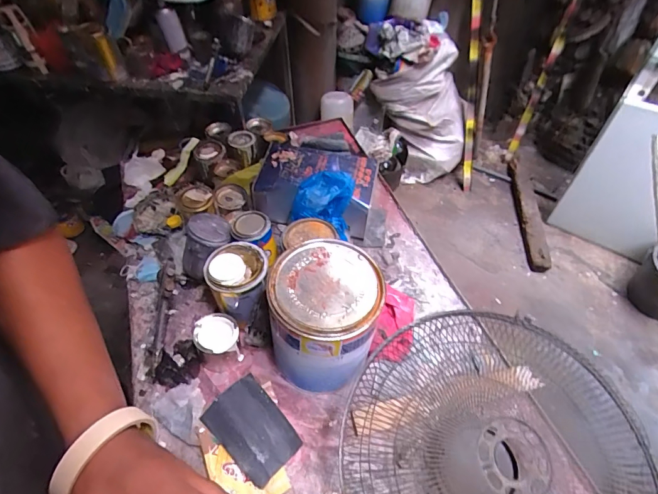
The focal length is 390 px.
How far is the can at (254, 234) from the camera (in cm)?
73.3
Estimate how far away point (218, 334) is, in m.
0.634
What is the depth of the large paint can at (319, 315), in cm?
60.9
